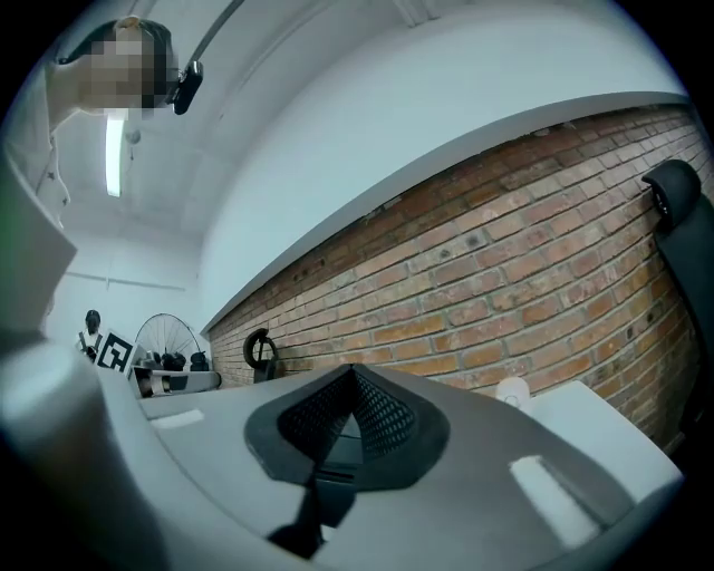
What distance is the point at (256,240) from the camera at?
About 815 millimetres

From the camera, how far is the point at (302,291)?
About 755 millimetres

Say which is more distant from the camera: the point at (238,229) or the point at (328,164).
The point at (238,229)

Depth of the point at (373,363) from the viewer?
About 520 millimetres

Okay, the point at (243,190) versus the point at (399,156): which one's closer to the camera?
The point at (399,156)

